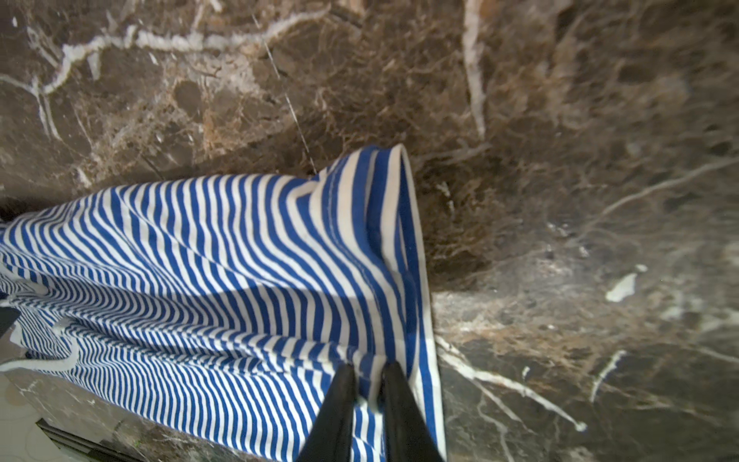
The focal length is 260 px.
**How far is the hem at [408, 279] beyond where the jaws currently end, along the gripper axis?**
2.5cm

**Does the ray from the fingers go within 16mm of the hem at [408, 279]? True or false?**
false

